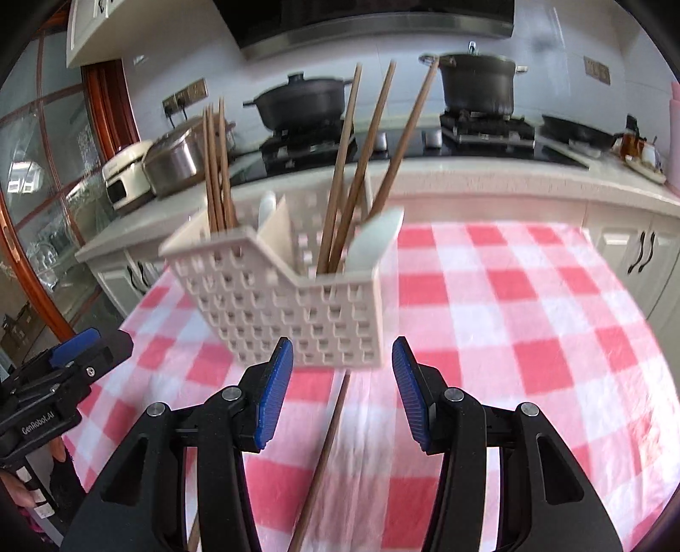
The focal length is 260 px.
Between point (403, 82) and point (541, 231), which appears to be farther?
point (403, 82)

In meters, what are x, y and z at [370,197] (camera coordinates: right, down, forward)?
(0.021, -0.061, 0.184)

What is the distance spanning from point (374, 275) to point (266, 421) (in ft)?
0.338

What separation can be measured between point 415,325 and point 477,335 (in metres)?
0.063

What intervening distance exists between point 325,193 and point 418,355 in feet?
0.530

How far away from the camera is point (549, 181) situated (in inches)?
11.78

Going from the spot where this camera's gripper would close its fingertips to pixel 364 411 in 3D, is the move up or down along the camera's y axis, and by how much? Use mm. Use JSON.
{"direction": "down", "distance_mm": 68}

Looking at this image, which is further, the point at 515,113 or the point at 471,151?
the point at 515,113

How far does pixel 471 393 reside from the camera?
181mm

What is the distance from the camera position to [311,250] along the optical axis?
23.5 centimetres

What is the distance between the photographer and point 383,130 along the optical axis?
2.269ft

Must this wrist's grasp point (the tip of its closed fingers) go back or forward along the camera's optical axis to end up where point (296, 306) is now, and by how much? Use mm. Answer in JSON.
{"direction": "forward", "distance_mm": 45}

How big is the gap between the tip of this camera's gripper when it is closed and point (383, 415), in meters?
0.095

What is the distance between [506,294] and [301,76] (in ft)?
2.157

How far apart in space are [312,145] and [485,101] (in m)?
0.421

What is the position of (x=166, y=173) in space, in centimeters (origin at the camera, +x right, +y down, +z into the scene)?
(-52.2, -32.2, 60.6)

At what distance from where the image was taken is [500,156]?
0.378m

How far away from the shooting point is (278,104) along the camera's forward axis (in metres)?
0.489

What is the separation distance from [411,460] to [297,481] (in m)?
0.085

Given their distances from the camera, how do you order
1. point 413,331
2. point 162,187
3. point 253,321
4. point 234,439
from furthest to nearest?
point 162,187, point 413,331, point 253,321, point 234,439

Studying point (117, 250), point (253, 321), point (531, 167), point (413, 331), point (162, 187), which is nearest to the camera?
point (253, 321)

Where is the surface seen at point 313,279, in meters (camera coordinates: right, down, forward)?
(-0.017, -0.001, 0.158)

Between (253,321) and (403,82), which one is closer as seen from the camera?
(253,321)

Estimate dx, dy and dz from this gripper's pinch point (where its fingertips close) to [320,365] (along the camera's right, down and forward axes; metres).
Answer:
(-0.020, 0.038, 0.091)

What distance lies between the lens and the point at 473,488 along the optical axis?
1.59 inches

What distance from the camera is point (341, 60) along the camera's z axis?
0.664 m

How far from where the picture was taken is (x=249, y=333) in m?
0.200
